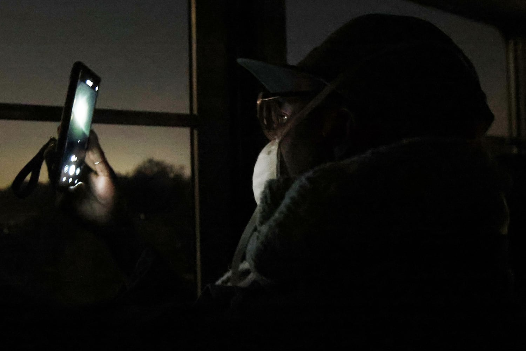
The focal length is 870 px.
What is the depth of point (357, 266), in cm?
84.5
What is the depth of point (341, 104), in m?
0.962
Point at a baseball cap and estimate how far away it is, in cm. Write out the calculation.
Location: (387, 70)
Opposite edges: (237, 60), (479, 85)
Size in pixels = sqrt((479 - 237)^2 + (85 - 60)^2) = 243 px
Actual size ≈ 26.5 cm
Depth = focal length * actual size / size in pixels = 870 * 26.5 / 243 = 94.9 cm
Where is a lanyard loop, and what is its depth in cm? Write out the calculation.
Location: (31, 170)
Opposite edges: (17, 197), (52, 137)
Size in pixels = sqrt((52 - 17)^2 + (197 - 137)^2) = 69 px
Actual size ≈ 8.3 cm
Depth = focal length * actual size / size in pixels = 870 * 8.3 / 69 = 104.7 cm
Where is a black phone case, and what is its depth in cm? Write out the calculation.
Location: (67, 118)
Opposite edges: (55, 187), (81, 62)
Size in pixels = sqrt((81 - 55)^2 + (187 - 62)^2) = 128 px
Actual size ≈ 14.5 cm
Depth = focal length * actual size / size in pixels = 870 * 14.5 / 128 = 98.6 cm
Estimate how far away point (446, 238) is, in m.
0.854
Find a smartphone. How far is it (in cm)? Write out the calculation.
Location: (75, 126)
Opposite edges: (63, 190), (85, 65)
Size in pixels = sqrt((85 - 63)^2 + (190 - 65)^2) = 127 px
Actual size ≈ 14.9 cm
Depth = focal length * actual size / size in pixels = 870 * 14.9 / 127 = 102.1 cm
